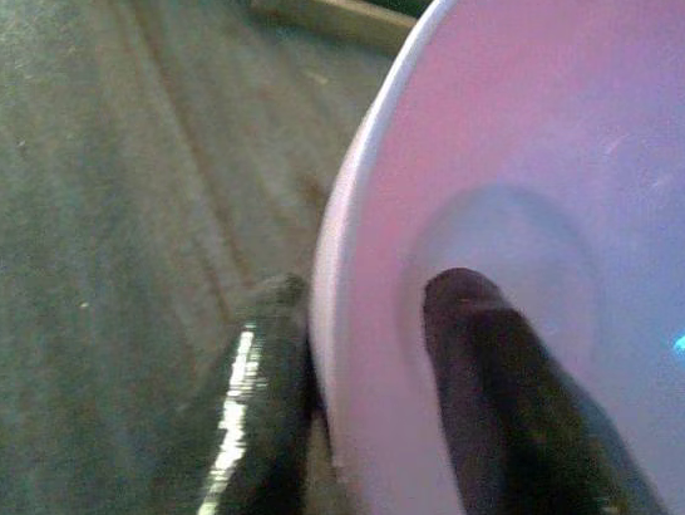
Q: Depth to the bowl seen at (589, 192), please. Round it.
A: around 14 centimetres
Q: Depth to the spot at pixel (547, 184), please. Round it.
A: around 13 centimetres
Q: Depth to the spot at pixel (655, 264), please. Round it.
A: around 14 centimetres
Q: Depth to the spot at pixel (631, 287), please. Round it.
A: around 14 centimetres
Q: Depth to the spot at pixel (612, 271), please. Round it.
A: around 14 centimetres
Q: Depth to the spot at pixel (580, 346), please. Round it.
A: around 14 centimetres
